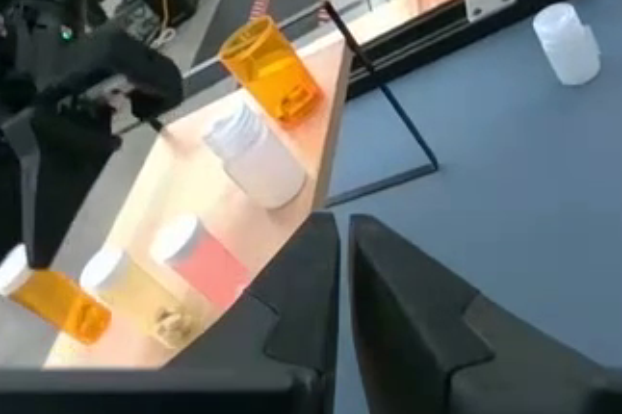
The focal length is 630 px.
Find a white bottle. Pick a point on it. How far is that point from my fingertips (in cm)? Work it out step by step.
Where the fingertips would meet: pixel (344, 240), depth ≈ 11.0 cm
White bottle: pixel (262, 166), depth ≈ 34.5 cm
Ahead = object depth - fingertip depth = 34.5 - 11.0 = 23.5 cm
Right of the fingertips ≈ -2.3 cm
Down from the fingertips ≈ 0.1 cm
Straight-line distance = √(ahead² + right² + down²) = √(23.5² + (-2.3)² + 0.1²) = 23.6 cm
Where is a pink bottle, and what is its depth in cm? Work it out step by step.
Location: (189, 249)
Edge pixels: (185, 278), (220, 243)
Size in the image = √((220 - 185)² + (278 - 243)²) = 49 px
Physical size ≈ 2.2 cm
Distance from the camera = focal length · physical size / size in the image = 630 · 2.2 / 49 = 28.3 cm
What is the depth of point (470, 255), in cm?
44.4
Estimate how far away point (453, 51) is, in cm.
63.8
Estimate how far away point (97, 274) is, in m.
0.297
